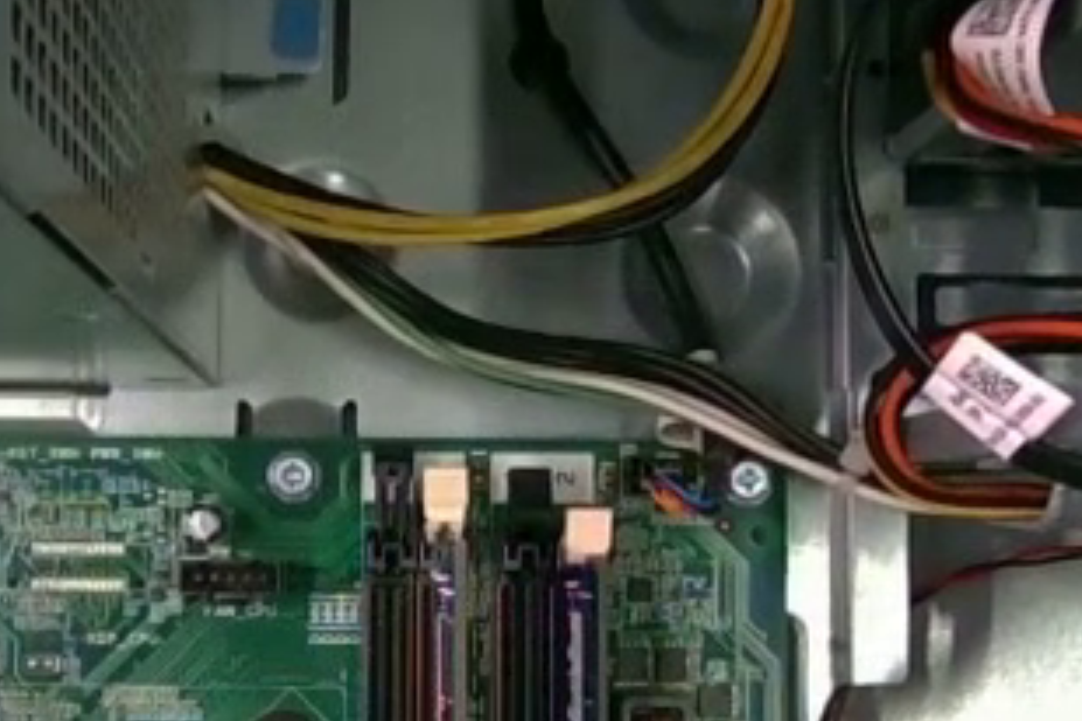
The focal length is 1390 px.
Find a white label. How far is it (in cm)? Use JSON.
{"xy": [999, 33], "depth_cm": 16.6}
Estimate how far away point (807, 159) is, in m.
0.233
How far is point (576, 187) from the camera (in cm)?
23.3
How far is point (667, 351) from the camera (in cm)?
22.0
